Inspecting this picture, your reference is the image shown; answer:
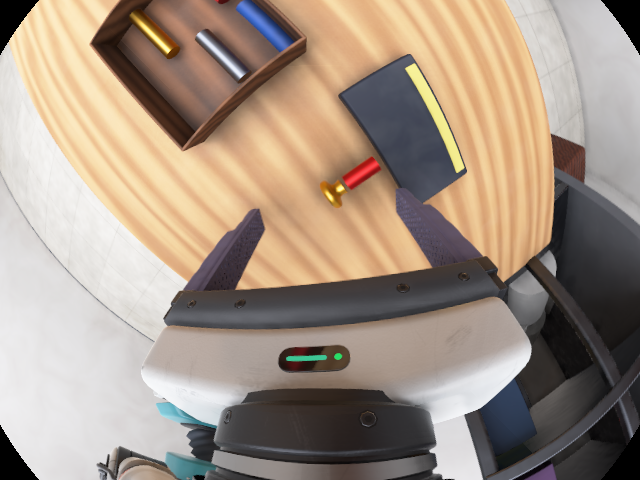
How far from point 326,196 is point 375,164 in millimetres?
52

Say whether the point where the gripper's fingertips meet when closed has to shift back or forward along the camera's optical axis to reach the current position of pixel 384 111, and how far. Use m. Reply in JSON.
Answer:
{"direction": "back", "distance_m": 0.040}

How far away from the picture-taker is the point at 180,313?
0.07 meters

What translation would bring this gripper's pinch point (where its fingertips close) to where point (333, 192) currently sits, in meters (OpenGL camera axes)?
(0.005, 0.013, 0.011)

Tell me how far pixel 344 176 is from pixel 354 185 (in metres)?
0.01

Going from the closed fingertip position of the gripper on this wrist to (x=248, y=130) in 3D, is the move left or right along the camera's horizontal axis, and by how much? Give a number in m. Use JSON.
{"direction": "left", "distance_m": 0.074}

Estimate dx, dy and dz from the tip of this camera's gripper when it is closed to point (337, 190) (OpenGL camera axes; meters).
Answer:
(0.008, 0.016, 0.008)

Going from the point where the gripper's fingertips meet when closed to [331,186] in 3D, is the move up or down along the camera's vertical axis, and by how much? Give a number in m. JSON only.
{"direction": "up", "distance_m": 0.020}

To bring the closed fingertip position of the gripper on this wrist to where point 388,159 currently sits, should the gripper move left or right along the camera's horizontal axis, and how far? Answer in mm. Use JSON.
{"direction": "right", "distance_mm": 56}

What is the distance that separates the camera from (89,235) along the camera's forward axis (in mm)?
975

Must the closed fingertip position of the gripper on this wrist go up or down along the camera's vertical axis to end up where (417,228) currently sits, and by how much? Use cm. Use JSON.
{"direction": "down", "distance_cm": 2.1}

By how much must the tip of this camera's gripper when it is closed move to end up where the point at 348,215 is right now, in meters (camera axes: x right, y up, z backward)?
(0.024, -0.002, -0.037)

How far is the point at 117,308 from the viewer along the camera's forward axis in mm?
1409

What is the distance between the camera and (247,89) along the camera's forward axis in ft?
0.46

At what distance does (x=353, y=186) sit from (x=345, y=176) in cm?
1.2

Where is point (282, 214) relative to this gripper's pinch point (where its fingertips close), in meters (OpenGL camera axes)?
(-0.048, -0.001, -0.031)

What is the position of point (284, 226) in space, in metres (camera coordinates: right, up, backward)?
(-0.039, 0.015, -0.245)

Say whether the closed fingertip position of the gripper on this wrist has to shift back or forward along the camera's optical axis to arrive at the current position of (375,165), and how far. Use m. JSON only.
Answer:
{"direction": "back", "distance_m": 0.021}

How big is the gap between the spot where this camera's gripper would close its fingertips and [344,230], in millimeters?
55

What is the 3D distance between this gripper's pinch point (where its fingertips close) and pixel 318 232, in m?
0.05
